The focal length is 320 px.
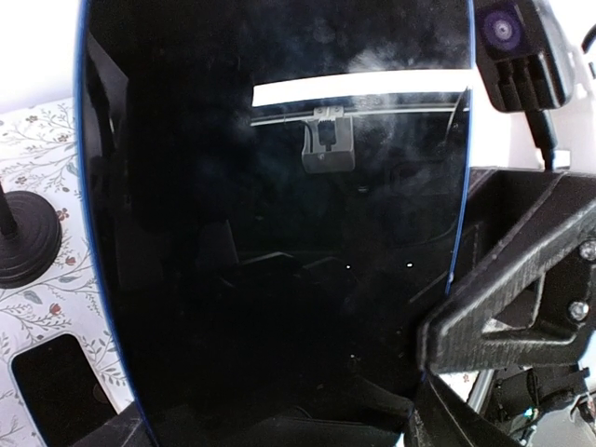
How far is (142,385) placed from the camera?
53 millimetres

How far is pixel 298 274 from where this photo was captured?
0.054 metres

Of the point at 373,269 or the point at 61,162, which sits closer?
the point at 373,269

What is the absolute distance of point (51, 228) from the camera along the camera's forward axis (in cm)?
25.5

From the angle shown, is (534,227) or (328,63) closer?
(328,63)

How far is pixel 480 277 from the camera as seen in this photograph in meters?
0.067

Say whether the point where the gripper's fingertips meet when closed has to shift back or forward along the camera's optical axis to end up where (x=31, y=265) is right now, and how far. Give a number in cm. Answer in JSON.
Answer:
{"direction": "forward", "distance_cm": 12.9}

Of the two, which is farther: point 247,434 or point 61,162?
point 61,162

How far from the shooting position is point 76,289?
0.805 feet

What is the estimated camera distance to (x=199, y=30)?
4.0 centimetres

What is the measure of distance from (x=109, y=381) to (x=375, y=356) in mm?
252

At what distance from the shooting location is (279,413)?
62 mm

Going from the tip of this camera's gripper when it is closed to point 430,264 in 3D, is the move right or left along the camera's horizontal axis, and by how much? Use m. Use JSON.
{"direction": "right", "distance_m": 0.027}

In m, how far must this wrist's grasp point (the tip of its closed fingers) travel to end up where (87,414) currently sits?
0.208

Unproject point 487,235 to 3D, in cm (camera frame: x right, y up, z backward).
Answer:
(7.6, -0.6, -11.0)

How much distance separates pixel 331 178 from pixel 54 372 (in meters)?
0.273

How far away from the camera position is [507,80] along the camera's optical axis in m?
0.098

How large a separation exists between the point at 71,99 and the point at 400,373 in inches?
21.42

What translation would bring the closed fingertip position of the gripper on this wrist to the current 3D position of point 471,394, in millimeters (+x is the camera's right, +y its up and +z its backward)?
(246, -193, -257)

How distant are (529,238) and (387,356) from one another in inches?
1.90

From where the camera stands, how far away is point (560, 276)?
0.258 ft

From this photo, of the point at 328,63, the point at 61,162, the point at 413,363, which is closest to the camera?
the point at 328,63

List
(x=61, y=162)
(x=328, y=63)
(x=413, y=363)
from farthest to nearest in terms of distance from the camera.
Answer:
(x=61, y=162) → (x=413, y=363) → (x=328, y=63)

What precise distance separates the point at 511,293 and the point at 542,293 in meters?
0.039

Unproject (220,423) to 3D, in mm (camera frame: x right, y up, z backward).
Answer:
(-17, -46, -60)

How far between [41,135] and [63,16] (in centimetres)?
17.4

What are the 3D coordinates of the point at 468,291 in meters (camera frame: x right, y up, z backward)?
(0.040, -0.017, -0.065)
